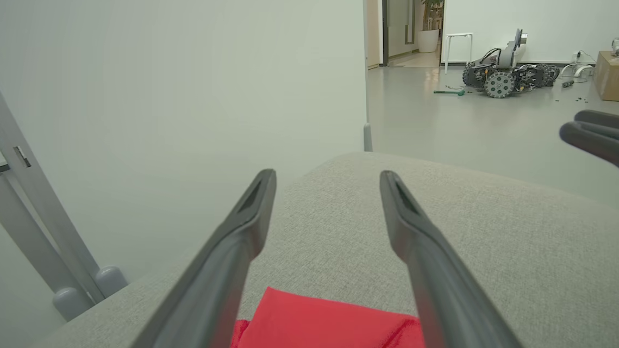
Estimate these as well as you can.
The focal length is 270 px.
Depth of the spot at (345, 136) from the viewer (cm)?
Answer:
101.2
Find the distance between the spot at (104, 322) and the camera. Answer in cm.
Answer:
26.7
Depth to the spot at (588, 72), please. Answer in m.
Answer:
2.115
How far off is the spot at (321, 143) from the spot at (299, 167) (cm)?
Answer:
12.7
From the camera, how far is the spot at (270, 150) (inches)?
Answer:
30.0
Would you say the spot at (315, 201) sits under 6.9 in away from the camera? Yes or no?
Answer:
No.
